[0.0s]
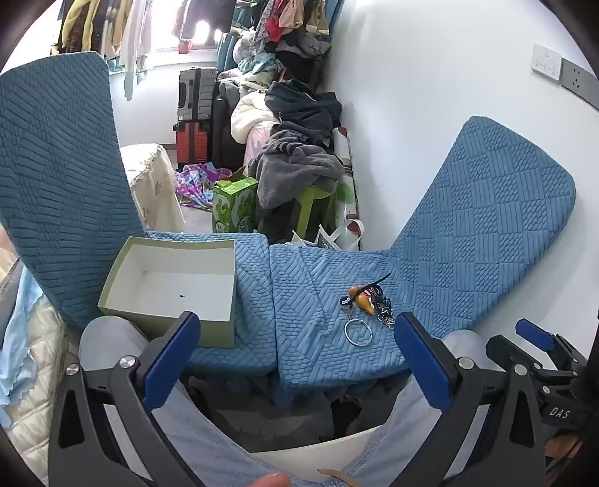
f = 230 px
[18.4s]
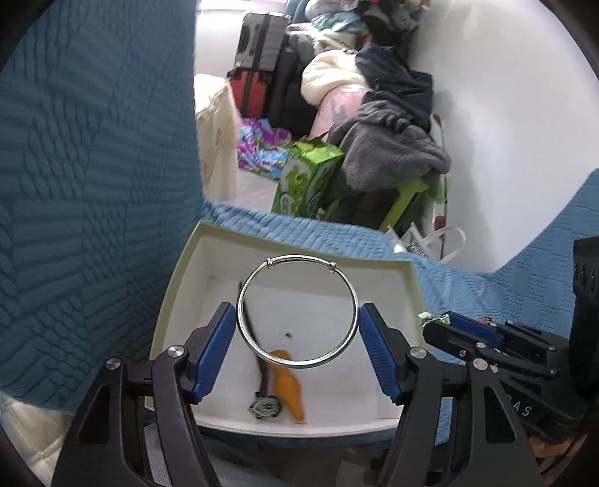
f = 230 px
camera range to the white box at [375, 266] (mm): 242
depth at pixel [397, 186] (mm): 637
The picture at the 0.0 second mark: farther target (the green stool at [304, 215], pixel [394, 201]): green stool at [304, 215]
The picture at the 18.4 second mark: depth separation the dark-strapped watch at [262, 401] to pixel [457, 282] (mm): 216
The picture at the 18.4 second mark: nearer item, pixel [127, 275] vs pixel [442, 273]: pixel [127, 275]
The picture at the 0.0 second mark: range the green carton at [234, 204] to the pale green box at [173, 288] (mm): 540
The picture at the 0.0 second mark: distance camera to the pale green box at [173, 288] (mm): 441
